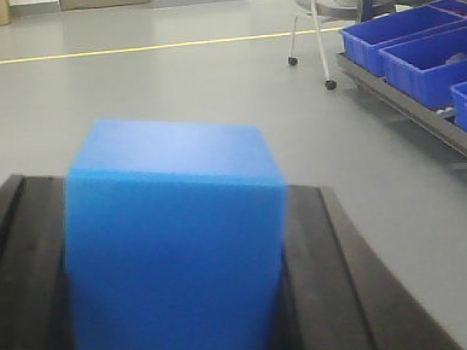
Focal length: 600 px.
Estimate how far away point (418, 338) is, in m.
0.076
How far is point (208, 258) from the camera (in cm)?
8.9
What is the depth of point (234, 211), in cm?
8.6
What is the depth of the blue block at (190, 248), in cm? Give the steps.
Real size ≈ 3.2 cm
Endpoints: (66, 244), (280, 252)
Size in pixels = √((280 - 66)² + (252 - 244)²) = 214 px
Distance from the camera = focal length · real size / size in pixels = 600 · 3.2 / 214 = 9.0 cm
